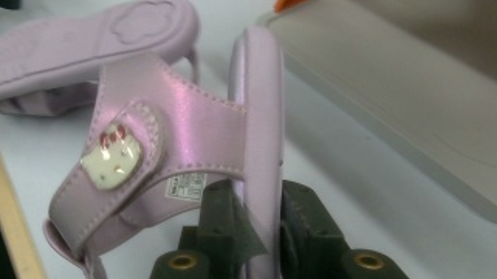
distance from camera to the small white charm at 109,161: 9.7 centimeters.
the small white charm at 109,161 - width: 1.8 centimeters.
